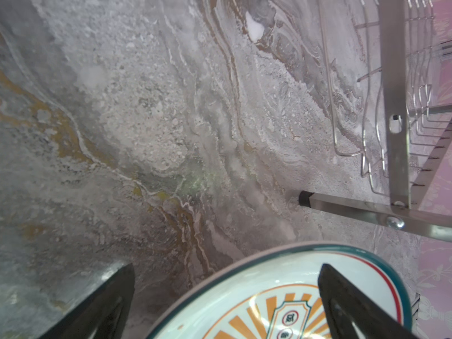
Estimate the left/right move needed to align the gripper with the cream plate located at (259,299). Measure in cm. 1.9 cm to the right
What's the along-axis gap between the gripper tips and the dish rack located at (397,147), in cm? 6.2 cm
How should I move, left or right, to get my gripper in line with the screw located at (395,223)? Right
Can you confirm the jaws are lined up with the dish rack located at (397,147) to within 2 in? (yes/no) No
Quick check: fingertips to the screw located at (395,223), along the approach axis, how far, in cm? 4.4 cm
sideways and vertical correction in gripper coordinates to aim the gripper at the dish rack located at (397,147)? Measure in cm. 11.9 cm to the right and 3.9 cm up
